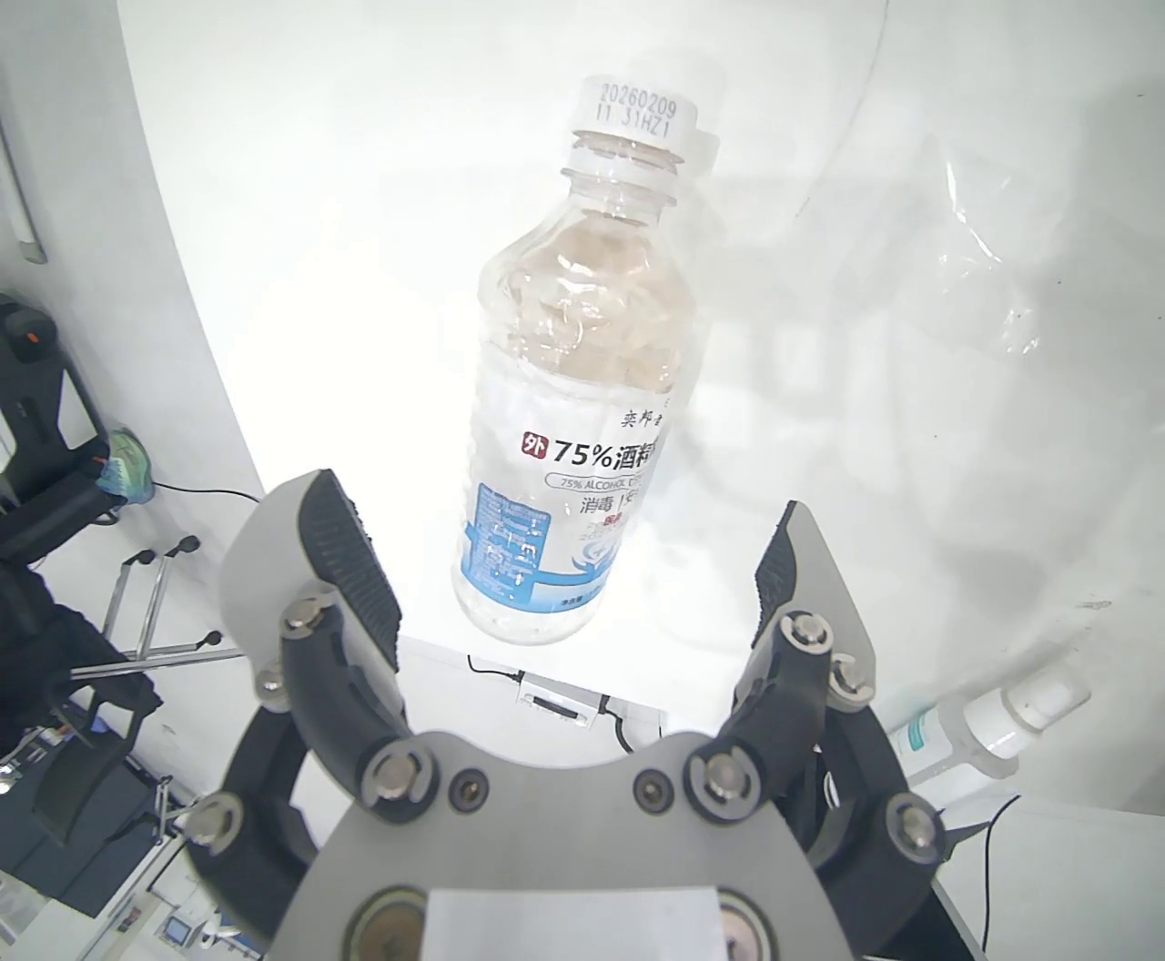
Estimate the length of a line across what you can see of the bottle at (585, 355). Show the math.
Actual size ~ 17.6 cm
Edges: (558, 641), (612, 77)
Size in pixels = sqrt((612 - 558)**2 + (641 - 77)**2) = 567 px
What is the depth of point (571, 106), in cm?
13.1
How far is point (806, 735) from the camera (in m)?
0.068
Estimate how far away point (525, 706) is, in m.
1.392
